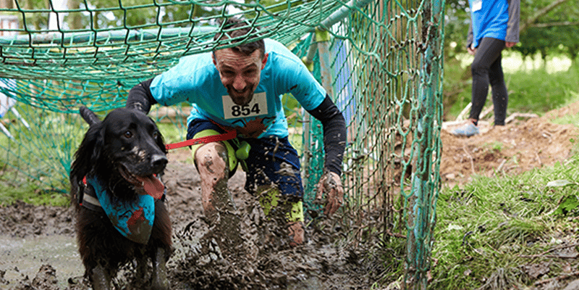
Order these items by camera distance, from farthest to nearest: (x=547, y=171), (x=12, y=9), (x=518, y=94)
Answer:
(x=518, y=94), (x=547, y=171), (x=12, y=9)

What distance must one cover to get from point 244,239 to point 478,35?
351 centimetres

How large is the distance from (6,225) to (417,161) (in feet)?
12.5

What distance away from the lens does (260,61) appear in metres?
2.66

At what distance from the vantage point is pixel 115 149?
2.28 metres

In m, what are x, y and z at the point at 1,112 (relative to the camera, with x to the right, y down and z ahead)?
(-3.19, -0.36, 5.45)

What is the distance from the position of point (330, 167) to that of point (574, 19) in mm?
8991

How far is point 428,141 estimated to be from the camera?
1.82 meters

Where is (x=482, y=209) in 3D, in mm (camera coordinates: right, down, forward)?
(1043, 346, 2662)

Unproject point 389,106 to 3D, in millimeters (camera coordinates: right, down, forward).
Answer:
(500, -189, 2455)

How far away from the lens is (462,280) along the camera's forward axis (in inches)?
83.2

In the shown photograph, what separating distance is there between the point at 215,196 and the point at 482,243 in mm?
1390

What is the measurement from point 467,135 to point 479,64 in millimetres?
751

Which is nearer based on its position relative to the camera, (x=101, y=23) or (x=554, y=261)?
(x=554, y=261)

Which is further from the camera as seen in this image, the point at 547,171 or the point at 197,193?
the point at 197,193

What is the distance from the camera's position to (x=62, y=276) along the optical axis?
2.96 m

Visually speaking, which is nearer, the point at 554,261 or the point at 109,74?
the point at 554,261

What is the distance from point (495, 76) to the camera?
5027mm

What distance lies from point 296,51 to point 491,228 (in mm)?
2475

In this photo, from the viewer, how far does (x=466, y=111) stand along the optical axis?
7.07 metres

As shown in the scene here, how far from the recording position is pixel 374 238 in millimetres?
2754

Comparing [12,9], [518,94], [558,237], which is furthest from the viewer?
[518,94]

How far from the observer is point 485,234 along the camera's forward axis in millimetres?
2322
